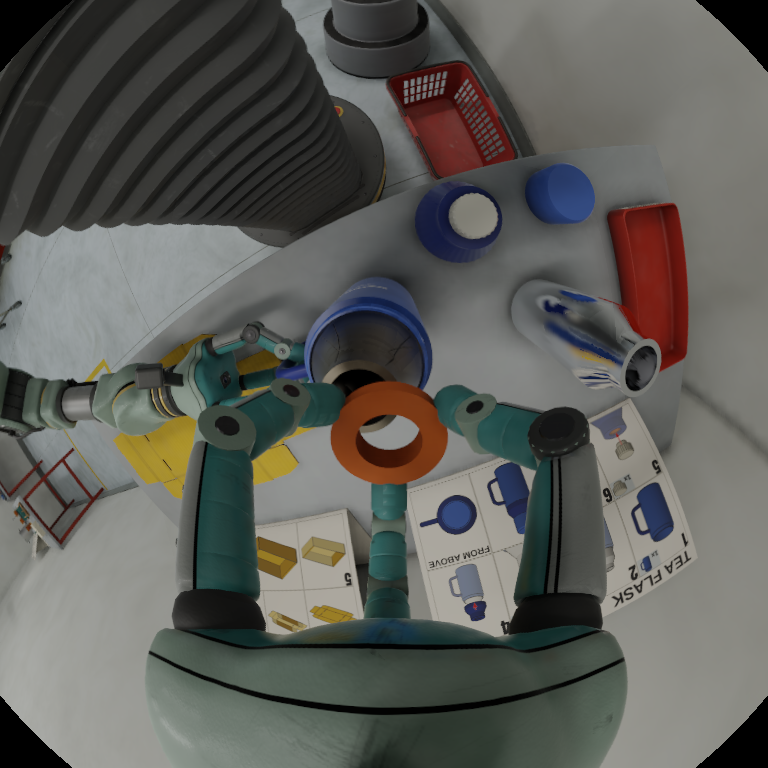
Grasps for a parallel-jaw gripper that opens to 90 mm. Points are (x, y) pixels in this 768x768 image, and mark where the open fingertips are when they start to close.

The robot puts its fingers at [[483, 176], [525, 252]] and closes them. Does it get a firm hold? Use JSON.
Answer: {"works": false, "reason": "slips"}

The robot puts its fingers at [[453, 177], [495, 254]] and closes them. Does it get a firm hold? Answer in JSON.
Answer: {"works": true}

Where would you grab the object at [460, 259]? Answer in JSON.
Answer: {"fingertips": [[433, 184], [478, 264]]}

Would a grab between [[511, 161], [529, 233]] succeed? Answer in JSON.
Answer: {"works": false, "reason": "slips"}

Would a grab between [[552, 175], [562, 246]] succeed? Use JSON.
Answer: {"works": false, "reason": "finger_hits_object"}

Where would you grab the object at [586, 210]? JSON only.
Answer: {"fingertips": [[543, 160], [568, 231]]}

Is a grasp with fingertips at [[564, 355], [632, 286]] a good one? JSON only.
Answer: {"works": false, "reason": "slips"}

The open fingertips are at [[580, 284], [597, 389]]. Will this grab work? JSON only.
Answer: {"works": false, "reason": "slips"}

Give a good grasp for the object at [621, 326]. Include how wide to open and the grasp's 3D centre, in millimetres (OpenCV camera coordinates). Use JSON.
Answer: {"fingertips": [[611, 297], [617, 396]], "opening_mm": 89, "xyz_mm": [183, -26, 184]}

